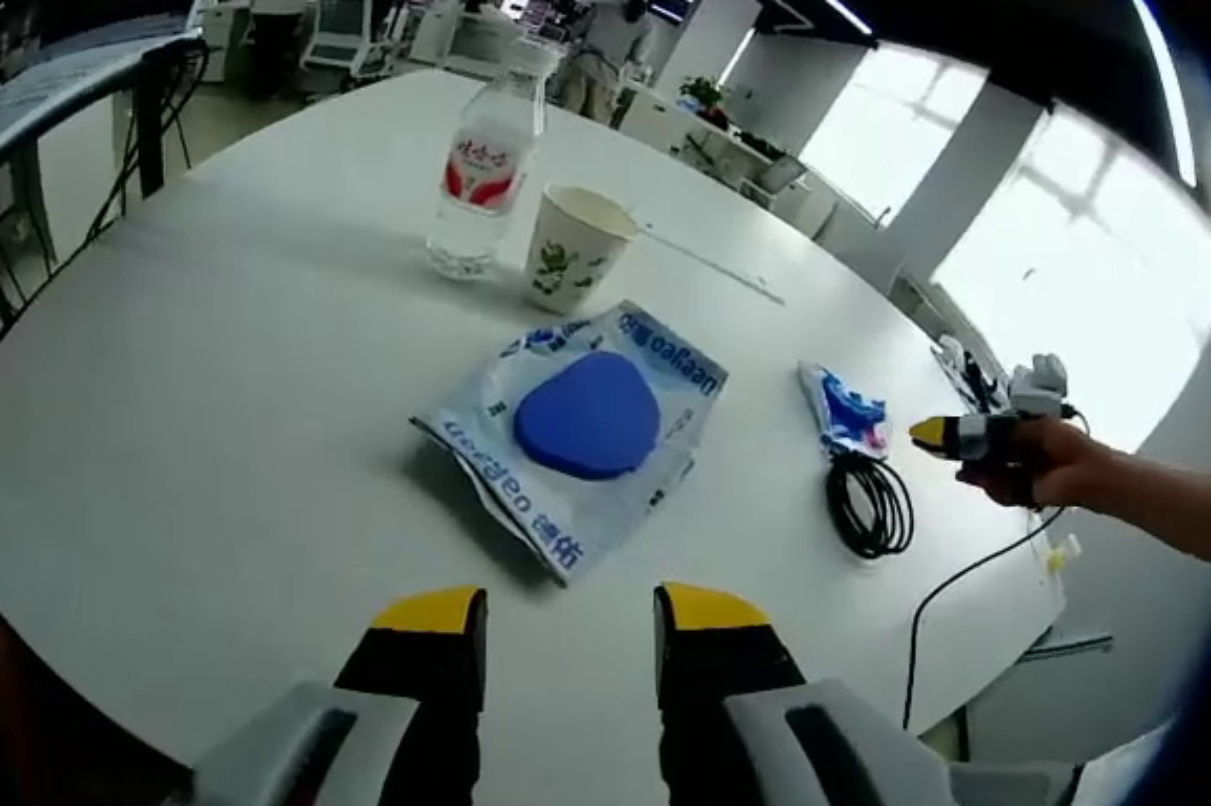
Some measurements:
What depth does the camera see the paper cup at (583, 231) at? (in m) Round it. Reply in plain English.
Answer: The paper cup at (583, 231) sits 0.27 m from the camera.
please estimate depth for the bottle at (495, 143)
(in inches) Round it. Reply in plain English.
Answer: Looking through the camera, the bottle at (495, 143) is about 9 in away.
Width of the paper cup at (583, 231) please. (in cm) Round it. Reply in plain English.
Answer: The paper cup at (583, 231) is approximately 6 cm in width.
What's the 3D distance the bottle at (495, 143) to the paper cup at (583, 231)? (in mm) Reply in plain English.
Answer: The estimated distance from the paper cup at (583, 231) to the bottle at (495, 143) is 80 mm.
